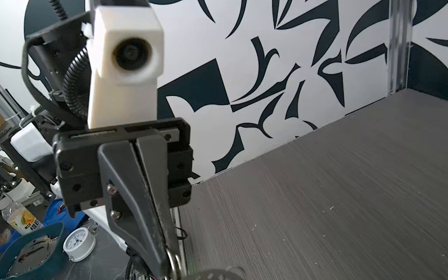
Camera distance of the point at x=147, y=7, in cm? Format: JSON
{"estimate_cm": 11.8}
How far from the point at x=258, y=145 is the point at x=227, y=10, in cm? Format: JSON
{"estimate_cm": 39.5}
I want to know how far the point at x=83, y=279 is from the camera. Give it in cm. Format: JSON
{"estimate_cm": 55.4}
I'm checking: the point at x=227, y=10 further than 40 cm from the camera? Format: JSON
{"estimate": true}
